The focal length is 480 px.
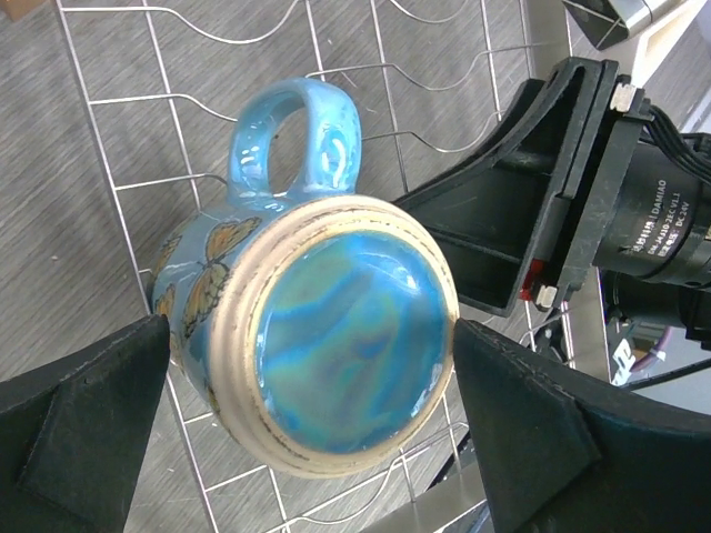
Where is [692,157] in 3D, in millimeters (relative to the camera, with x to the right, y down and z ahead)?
(133, -43, 199)

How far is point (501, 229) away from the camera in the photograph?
203mm

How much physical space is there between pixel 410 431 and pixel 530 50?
287 mm

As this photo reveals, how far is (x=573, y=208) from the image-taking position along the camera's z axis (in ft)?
0.645

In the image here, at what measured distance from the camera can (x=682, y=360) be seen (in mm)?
545

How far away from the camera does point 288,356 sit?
12.7cm

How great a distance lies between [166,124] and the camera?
0.257m

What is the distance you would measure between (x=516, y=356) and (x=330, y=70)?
0.248 metres

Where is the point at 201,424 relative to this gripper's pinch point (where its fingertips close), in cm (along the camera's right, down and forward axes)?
(-7.7, 7.6, 13.0)

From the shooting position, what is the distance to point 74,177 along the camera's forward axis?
0.236 meters

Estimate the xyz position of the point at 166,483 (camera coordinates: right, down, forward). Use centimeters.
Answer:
(-11.0, 12.7, 26.9)

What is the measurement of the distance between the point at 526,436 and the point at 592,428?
0.025 meters

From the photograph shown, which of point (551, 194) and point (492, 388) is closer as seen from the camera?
point (492, 388)

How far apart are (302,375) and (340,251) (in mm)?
35

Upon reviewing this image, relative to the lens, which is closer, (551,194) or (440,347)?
(440,347)

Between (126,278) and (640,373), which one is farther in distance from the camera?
(640,373)

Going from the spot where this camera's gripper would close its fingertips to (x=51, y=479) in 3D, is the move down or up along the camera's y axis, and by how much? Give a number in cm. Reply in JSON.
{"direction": "down", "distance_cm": 1.9}

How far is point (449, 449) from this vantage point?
1.263 feet

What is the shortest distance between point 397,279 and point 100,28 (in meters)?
0.215

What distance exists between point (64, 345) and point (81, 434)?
0.580ft

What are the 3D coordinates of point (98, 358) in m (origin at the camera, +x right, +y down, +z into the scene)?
(-0.057, 0.020, 0.101)

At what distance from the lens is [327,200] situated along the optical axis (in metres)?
0.130

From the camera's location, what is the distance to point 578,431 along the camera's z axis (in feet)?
0.269

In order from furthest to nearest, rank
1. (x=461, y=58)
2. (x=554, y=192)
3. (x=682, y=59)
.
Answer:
(x=682, y=59) → (x=461, y=58) → (x=554, y=192)

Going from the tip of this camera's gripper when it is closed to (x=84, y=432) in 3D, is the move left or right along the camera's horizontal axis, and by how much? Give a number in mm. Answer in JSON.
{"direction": "left", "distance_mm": 40}

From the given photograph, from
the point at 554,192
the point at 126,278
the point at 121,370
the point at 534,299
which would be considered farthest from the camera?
the point at 126,278

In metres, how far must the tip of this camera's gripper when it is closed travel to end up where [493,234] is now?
0.096
